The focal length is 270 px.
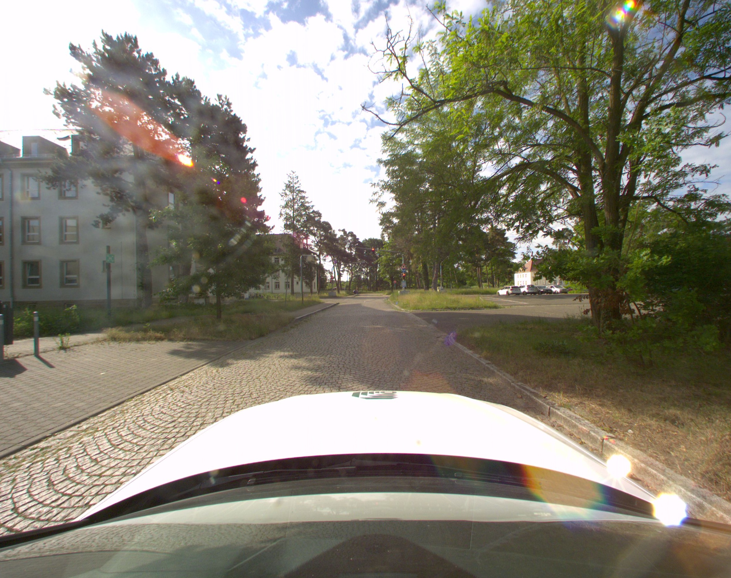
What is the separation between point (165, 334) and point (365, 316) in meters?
8.78

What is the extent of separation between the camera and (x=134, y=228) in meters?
21.8

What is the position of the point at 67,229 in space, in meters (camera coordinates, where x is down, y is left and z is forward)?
(-4.79, 25.23, 22.75)

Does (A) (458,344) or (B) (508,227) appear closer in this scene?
(B) (508,227)

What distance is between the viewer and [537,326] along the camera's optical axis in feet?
27.4

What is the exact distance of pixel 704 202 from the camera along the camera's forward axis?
21.0ft

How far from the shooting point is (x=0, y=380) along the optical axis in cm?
506

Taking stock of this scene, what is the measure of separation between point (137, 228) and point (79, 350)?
1907cm

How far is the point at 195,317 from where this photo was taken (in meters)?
13.4

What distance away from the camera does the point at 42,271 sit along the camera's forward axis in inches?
858

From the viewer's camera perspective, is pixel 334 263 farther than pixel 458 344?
Yes

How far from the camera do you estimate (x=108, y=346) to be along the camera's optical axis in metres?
8.14

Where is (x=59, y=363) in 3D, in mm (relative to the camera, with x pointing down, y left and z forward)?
(1738, 7185, 6320)

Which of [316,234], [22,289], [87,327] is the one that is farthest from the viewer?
[316,234]

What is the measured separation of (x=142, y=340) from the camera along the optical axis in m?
9.06

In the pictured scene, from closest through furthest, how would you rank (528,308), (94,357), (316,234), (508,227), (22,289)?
(508,227)
(94,357)
(528,308)
(22,289)
(316,234)

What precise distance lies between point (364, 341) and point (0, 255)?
107 feet

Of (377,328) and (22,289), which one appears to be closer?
(377,328)

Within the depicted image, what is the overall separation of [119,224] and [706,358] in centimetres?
3156

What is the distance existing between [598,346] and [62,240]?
3395 centimetres

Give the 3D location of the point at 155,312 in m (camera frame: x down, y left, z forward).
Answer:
(1.57, 13.92, 17.70)

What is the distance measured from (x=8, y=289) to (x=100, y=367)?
1101 inches

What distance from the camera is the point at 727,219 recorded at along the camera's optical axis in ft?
24.7
